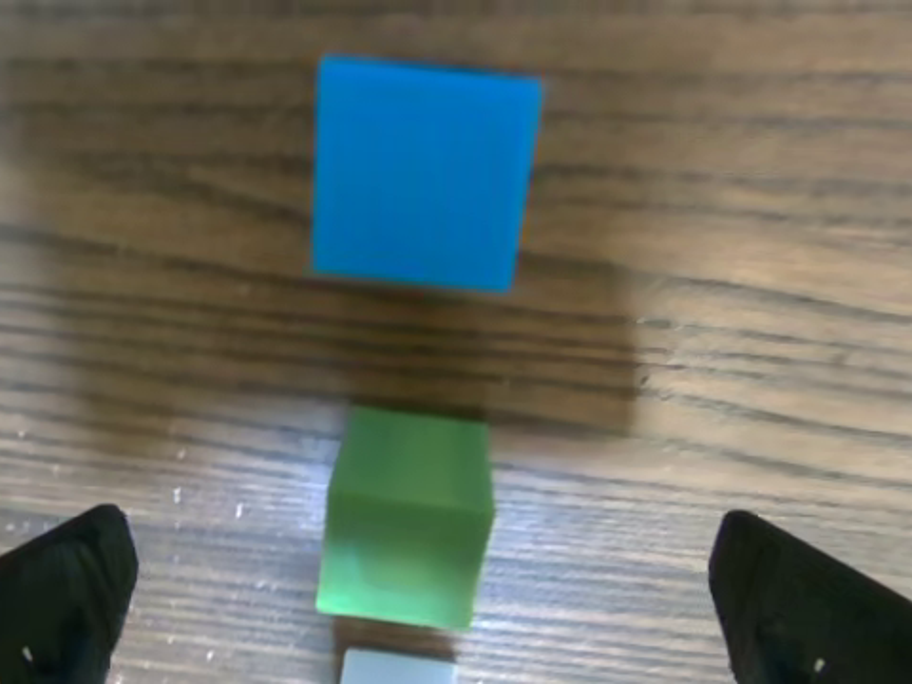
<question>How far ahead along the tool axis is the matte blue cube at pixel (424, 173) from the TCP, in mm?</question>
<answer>5mm</answer>
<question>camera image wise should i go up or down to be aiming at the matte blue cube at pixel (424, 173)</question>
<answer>up</answer>
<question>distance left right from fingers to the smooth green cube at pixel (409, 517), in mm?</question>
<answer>left: 2mm</answer>
